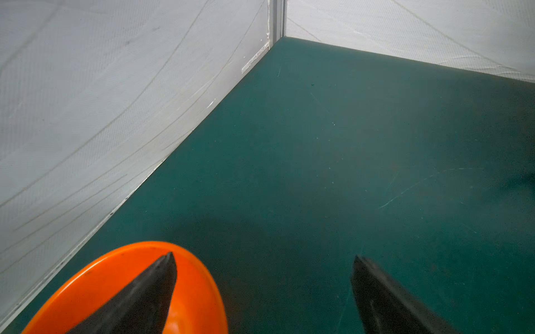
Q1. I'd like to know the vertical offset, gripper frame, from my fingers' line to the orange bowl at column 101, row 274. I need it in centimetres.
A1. down 2.7

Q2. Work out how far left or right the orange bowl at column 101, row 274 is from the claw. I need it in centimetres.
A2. left 10.4

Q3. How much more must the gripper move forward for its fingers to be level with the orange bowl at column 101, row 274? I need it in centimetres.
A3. 1.4

